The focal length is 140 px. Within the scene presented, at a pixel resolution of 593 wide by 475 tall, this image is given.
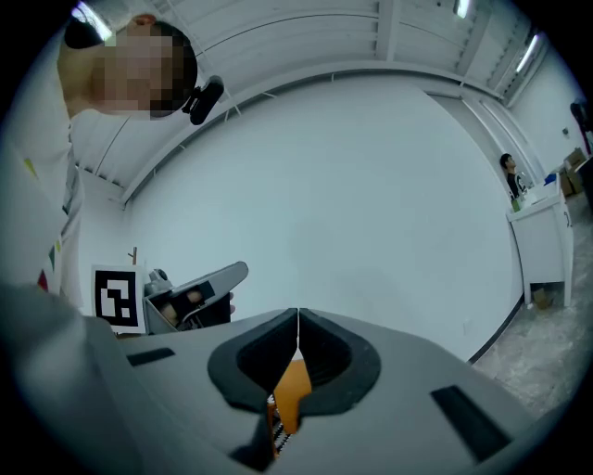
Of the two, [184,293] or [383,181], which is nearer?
[184,293]

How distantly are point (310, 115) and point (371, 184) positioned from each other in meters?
0.75

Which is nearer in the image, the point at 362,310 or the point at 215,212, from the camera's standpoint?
the point at 362,310

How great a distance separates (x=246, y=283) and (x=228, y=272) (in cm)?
61.6

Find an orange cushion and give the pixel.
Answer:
[291,389]

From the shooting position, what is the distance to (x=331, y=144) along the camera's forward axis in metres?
0.80

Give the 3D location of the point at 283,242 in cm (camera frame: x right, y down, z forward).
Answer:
(-7.6, 2.7, 73.0)

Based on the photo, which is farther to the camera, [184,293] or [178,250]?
[178,250]

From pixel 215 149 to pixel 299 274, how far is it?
1.25m

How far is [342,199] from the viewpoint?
28.37 inches

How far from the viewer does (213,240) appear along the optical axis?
0.82 meters

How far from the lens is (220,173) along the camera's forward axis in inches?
36.49

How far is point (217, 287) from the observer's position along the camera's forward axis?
0.16m

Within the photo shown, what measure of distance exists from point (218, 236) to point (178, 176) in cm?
93.4

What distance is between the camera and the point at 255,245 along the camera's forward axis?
2.476ft

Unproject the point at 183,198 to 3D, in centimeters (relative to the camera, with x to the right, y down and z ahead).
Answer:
(-97.1, -32.6, 97.1)

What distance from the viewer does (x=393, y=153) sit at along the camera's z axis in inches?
28.12

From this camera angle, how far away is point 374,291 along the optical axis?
0.60m
